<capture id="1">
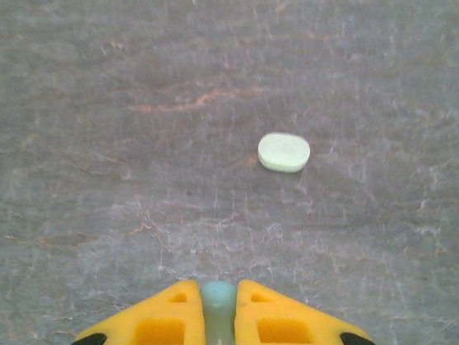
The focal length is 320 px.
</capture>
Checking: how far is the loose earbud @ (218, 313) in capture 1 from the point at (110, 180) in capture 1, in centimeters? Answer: 34.4
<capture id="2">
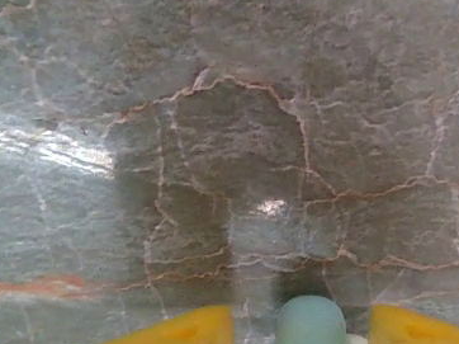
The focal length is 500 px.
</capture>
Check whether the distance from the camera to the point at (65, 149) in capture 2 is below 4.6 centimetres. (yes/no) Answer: No.
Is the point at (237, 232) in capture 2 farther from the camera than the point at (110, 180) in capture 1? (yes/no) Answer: No.
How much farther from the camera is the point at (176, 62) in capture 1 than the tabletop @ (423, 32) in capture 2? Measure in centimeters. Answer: 38.6
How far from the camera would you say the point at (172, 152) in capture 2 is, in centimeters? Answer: 8.8
